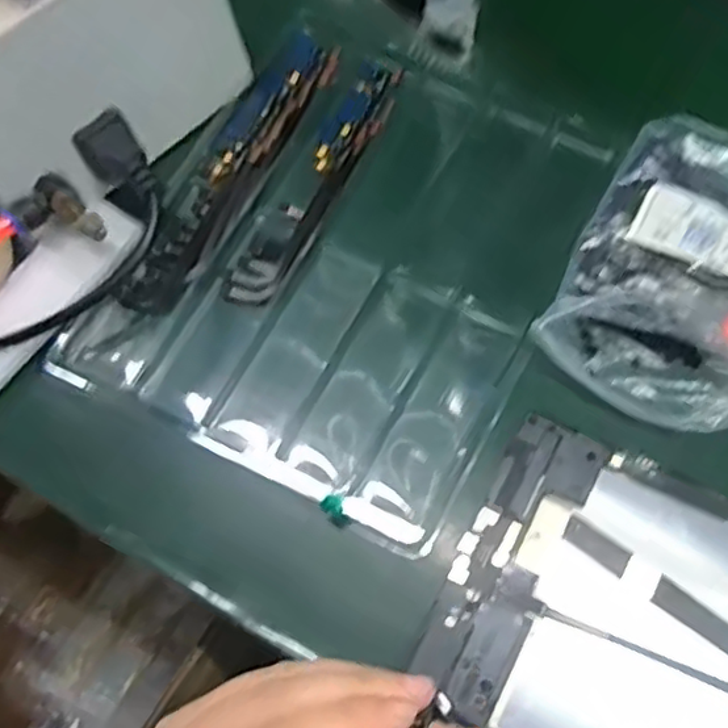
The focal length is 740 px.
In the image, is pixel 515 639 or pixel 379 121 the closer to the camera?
pixel 515 639

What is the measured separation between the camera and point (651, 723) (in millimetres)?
286

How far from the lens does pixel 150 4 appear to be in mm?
419

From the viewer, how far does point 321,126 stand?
0.471 m

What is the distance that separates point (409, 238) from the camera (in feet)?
1.411

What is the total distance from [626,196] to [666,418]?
0.423 feet

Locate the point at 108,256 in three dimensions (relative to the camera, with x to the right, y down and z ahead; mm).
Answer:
(-131, -51, 440)

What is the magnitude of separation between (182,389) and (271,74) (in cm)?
20.2

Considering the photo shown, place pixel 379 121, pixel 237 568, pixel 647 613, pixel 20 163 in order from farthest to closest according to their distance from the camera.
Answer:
pixel 379 121
pixel 20 163
pixel 237 568
pixel 647 613

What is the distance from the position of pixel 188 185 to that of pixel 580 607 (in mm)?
317

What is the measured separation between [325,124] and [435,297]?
5.14 inches

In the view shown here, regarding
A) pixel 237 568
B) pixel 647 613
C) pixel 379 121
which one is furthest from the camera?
pixel 379 121

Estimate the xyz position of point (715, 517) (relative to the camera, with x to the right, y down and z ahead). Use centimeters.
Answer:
(16.6, 7.1, 32.0)

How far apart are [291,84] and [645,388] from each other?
27.6cm

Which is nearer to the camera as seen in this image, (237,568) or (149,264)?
(237,568)

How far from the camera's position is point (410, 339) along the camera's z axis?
1.313 ft

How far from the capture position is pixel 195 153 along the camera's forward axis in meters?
0.468

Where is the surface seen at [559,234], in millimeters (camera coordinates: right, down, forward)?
(112, -71, 424)

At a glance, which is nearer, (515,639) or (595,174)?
(515,639)

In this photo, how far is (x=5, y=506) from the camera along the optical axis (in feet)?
3.009

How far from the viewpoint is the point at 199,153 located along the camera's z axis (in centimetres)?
46.9

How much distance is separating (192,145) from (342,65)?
0.102 m

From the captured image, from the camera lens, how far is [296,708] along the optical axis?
0.192 m
